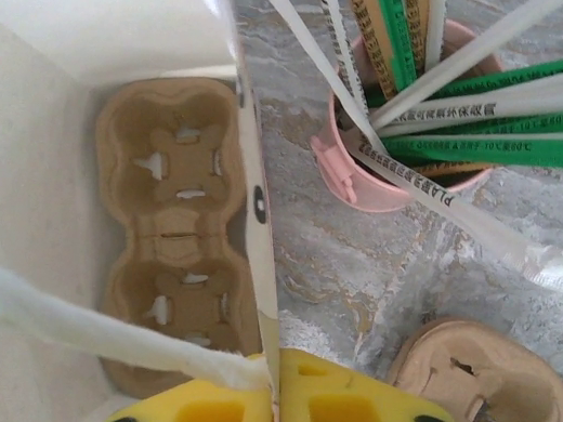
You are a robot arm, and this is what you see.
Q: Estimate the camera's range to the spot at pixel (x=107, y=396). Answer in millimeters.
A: 271 millimeters
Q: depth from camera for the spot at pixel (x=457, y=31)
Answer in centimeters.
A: 22.1 centimeters
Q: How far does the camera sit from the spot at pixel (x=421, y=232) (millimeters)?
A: 323 millimeters
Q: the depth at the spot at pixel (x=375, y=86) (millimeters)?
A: 275 millimeters
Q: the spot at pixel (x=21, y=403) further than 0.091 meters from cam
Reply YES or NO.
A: YES
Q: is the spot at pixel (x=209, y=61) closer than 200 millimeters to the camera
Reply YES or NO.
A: NO
